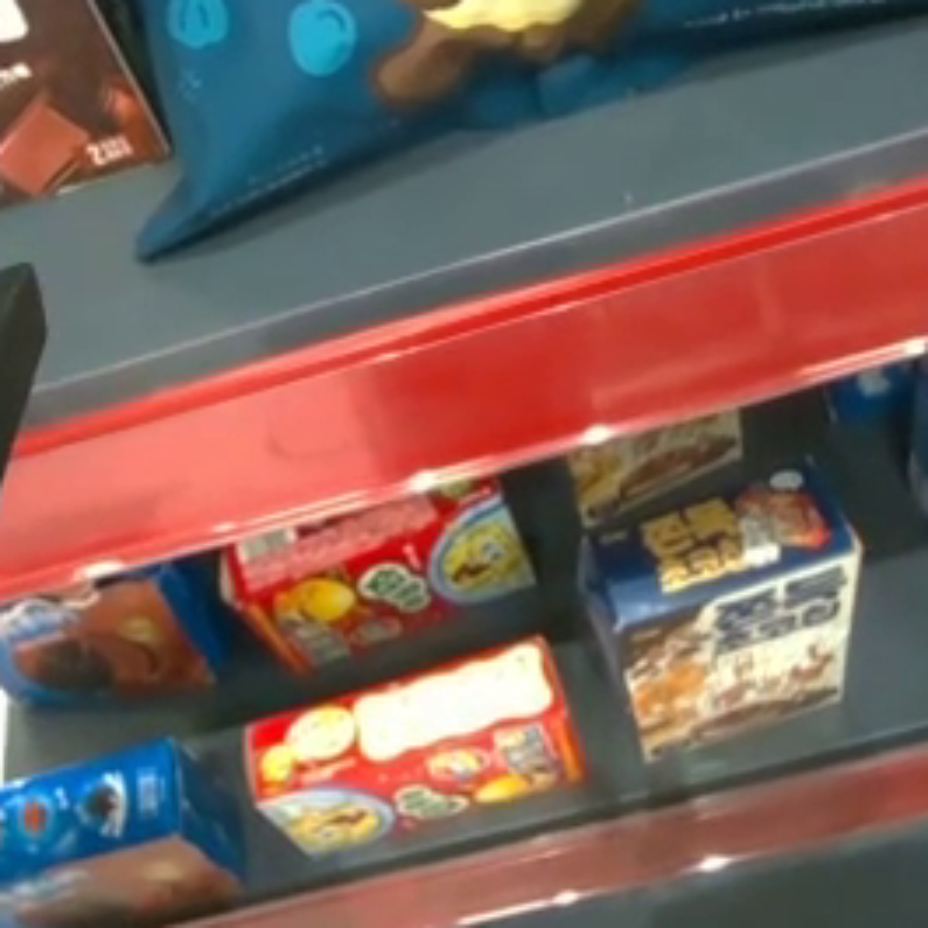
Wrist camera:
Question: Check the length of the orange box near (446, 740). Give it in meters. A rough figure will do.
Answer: It's 0.15 meters long.

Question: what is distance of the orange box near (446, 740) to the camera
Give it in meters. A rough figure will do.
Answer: The camera is 0.52 meters from the orange box near (446, 740).

